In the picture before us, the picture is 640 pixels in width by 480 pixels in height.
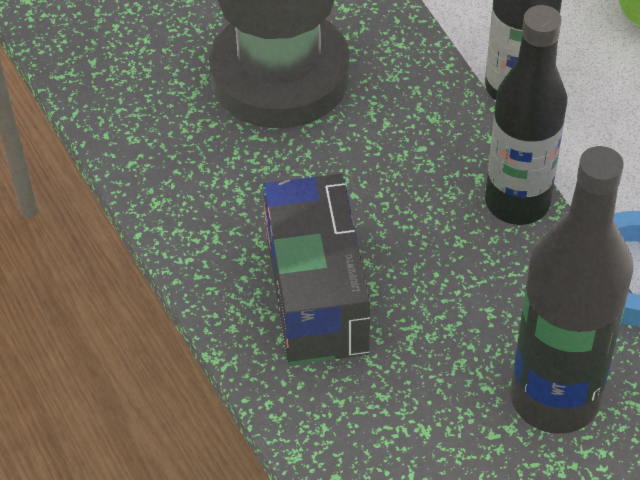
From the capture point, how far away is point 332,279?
1315 millimetres

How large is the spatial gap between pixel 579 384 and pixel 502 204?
0.231m

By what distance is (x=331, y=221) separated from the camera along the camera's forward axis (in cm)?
135.1

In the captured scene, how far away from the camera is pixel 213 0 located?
1.625m

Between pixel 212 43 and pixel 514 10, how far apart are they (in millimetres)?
299

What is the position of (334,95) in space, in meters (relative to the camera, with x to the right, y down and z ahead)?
(0.014, -0.137, 1.515)

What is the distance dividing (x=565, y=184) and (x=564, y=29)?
199 mm

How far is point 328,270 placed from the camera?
4.331ft

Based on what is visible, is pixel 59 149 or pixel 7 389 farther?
pixel 59 149

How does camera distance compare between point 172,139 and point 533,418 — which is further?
point 172,139

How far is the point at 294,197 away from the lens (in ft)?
4.485

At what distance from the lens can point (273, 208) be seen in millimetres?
1360

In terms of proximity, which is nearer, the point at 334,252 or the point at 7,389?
the point at 334,252

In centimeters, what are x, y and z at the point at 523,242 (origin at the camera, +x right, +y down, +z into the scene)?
(18.2, 0.2, 143.4)

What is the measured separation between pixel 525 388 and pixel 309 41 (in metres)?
0.399

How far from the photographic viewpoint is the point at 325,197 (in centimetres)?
136.7

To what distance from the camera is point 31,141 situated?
8.920 feet
